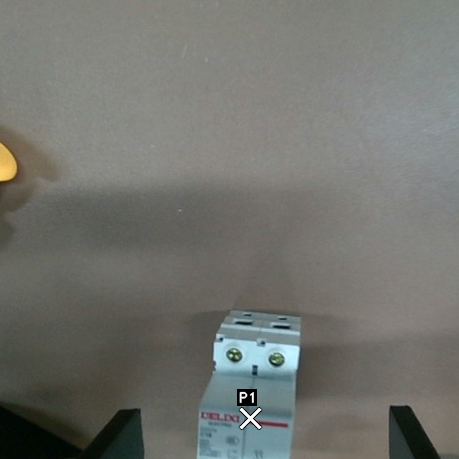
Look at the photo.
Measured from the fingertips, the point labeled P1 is 0.8 cm away.
